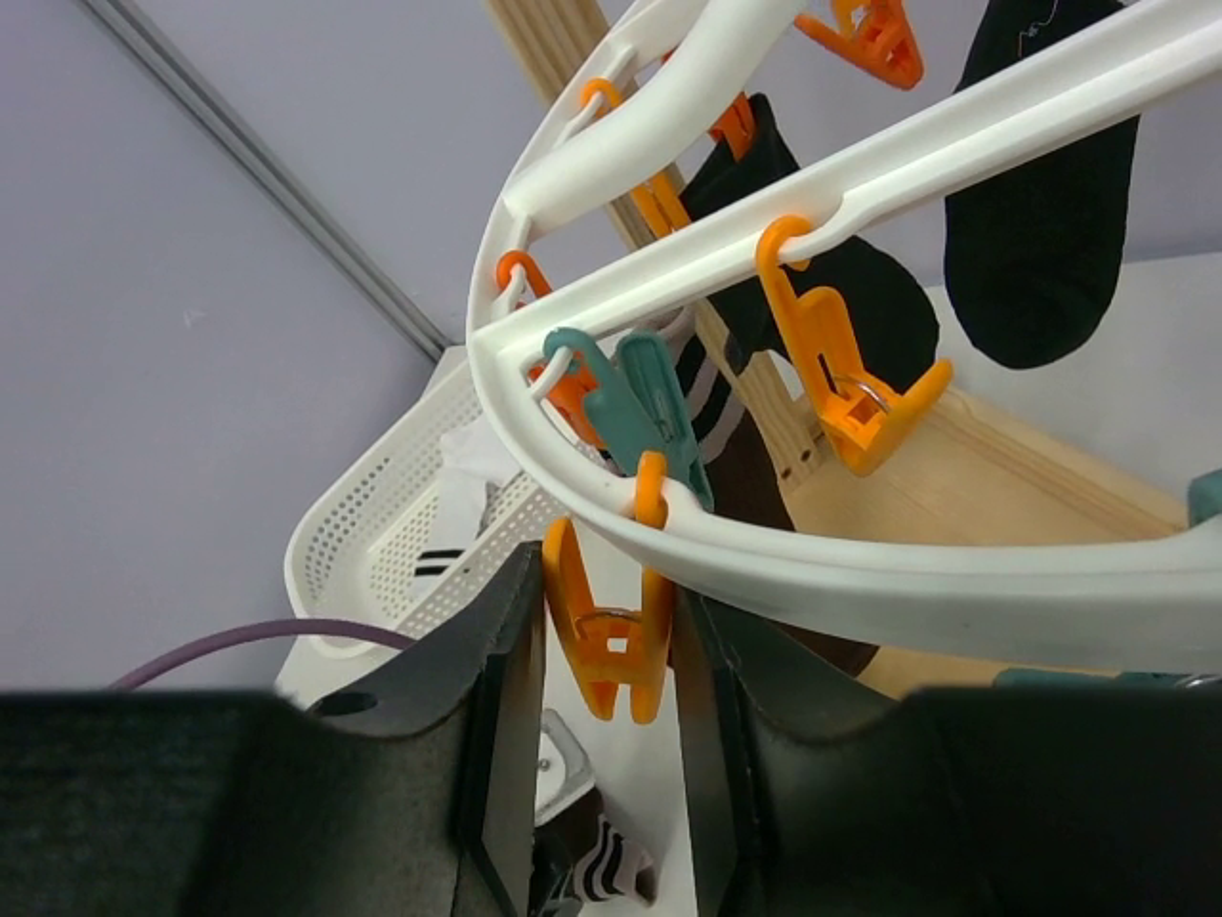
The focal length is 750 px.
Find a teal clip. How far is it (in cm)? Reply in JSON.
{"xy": [634, 409], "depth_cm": 16.2}
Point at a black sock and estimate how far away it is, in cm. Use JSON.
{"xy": [892, 316], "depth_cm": 24.3}
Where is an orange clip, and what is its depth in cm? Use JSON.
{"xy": [867, 419], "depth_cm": 17.0}
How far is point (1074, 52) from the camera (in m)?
0.10
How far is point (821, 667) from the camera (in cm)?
8.6
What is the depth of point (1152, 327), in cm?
57.5
